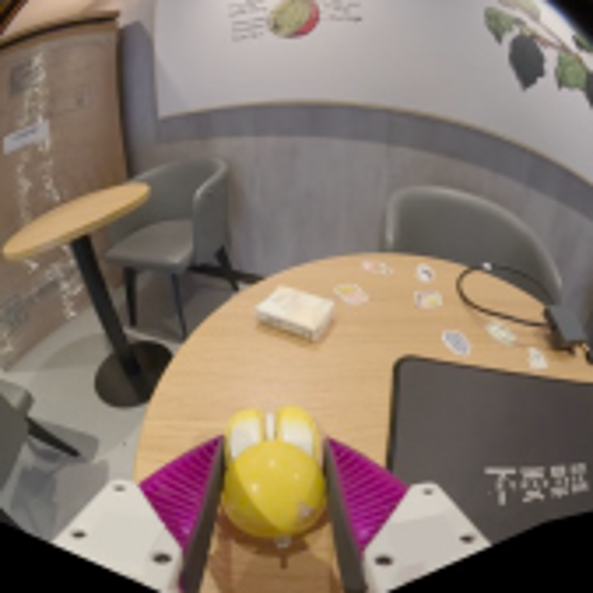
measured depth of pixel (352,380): 24.7 centimeters
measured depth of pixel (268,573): 11.9 centimeters
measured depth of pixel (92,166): 137.3 centimeters
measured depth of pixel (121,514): 6.3 centimeters
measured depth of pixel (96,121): 125.0 centimeters
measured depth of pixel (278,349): 27.9 centimeters
